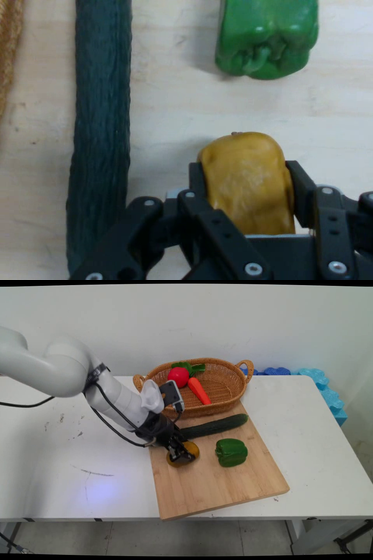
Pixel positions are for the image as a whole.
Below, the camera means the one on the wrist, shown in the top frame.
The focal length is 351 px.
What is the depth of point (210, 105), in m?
0.262
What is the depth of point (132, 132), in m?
0.254
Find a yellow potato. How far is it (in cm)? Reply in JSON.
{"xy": [250, 178], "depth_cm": 16.9}
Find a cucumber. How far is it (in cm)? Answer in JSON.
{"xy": [100, 134], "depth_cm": 22.2}
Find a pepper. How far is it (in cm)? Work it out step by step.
Location: (267, 37)
Edges: (217, 39), (316, 39)
Size in the image = 316 - 217 = 99 px
True size ~ 6.1 cm
Distance from the camera = focal length * true size / size in the image = 351 * 6.1 / 99 = 21.6 cm
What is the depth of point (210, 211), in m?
0.123
